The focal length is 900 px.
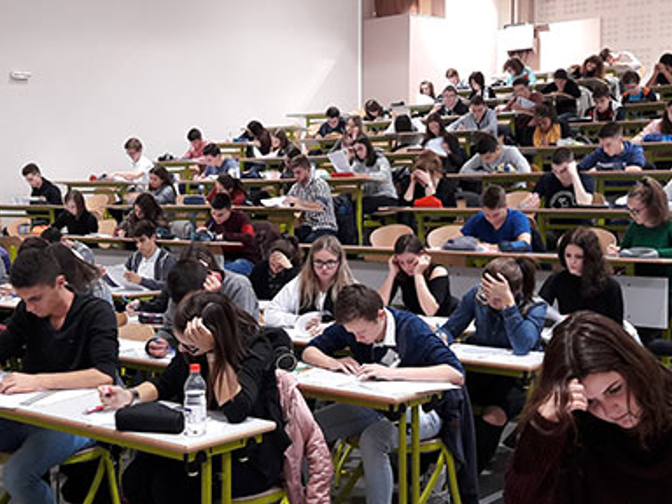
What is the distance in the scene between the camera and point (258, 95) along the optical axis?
16031 millimetres

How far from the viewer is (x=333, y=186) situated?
346 inches

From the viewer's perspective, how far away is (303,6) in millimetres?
16635

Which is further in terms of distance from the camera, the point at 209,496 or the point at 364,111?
the point at 364,111

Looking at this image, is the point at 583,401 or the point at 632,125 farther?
the point at 632,125

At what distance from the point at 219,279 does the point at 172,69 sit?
10.6 meters

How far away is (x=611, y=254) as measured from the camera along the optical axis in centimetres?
562

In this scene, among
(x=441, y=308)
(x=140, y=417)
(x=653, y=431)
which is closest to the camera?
(x=653, y=431)

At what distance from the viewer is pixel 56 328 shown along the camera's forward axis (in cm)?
362

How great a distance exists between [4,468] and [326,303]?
1943mm

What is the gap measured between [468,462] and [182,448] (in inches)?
56.8

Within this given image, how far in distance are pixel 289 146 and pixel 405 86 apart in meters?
6.02

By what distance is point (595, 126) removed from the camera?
32.0 feet

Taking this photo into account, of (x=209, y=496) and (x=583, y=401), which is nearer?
(x=583, y=401)

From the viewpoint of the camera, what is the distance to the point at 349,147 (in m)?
9.52

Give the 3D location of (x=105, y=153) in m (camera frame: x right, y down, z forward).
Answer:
(-3.49, -1.50, 13.80)

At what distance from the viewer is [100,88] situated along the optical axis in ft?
45.1

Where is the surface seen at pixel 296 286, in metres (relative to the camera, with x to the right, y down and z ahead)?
(-0.22, 0.19, 5.01)

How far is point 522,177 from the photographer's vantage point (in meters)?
7.90

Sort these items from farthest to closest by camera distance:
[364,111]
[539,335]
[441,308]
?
[364,111] → [441,308] → [539,335]

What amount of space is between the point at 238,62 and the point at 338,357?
40.7ft

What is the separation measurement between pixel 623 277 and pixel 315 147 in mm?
8054

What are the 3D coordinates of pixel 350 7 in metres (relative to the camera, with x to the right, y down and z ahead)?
(0.30, -4.74, 17.56)
